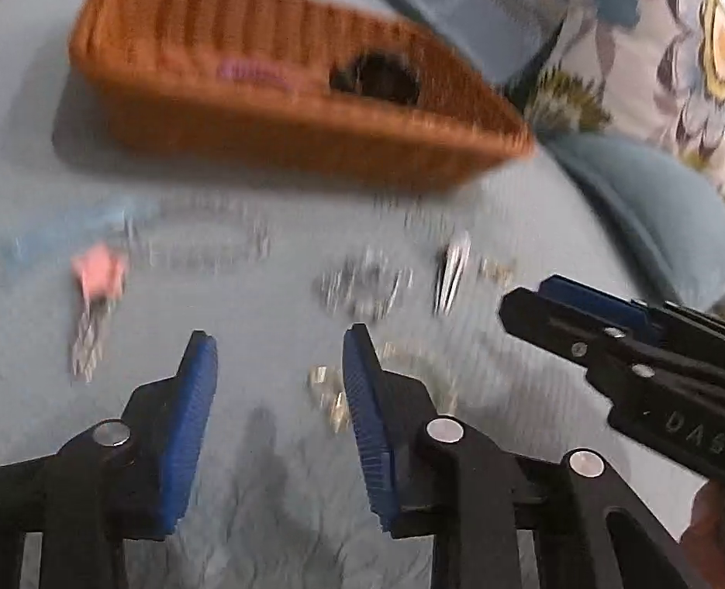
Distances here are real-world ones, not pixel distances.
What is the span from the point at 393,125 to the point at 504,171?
0.702 feet

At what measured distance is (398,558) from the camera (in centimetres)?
16.3

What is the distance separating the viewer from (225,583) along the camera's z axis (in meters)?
0.13

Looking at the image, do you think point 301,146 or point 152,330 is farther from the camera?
point 301,146

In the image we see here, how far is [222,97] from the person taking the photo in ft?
0.60

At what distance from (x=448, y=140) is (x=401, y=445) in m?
0.20

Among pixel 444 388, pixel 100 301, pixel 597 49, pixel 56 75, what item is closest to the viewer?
pixel 100 301

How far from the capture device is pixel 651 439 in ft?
0.37

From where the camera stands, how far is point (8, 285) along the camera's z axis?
0.15 m

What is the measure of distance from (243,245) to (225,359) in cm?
6.4

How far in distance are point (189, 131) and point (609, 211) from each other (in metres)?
0.46

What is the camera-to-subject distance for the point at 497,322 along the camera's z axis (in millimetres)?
266

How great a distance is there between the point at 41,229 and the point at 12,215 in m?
0.02

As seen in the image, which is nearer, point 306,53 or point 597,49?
point 306,53

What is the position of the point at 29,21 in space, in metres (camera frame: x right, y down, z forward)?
(-0.271, -0.221, 0.273)

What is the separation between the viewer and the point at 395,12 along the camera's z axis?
73.9 centimetres

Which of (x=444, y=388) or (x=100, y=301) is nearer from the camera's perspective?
(x=100, y=301)

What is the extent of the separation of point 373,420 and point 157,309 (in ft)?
0.41

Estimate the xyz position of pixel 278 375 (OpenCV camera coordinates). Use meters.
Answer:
(-0.033, 0.033, 0.189)

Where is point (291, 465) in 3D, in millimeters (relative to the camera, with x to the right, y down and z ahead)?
(-24, 64, 168)

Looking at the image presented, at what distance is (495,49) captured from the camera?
0.59 meters

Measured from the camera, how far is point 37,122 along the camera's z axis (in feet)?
0.69

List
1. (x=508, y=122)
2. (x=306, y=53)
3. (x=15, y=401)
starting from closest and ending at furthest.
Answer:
(x=15, y=401) → (x=508, y=122) → (x=306, y=53)
